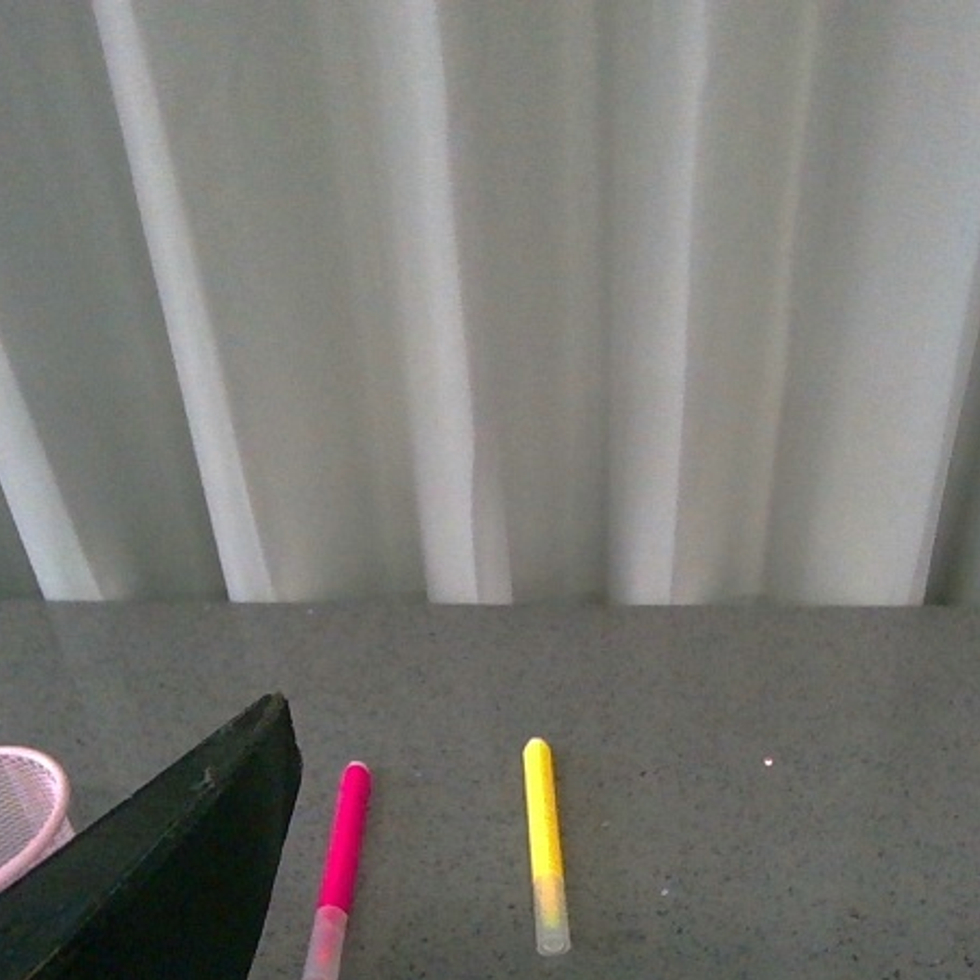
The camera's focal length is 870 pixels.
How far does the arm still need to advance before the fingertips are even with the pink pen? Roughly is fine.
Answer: About 9 inches.
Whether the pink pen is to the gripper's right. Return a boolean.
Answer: False
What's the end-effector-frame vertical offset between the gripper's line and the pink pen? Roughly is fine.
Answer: 11 inches down.
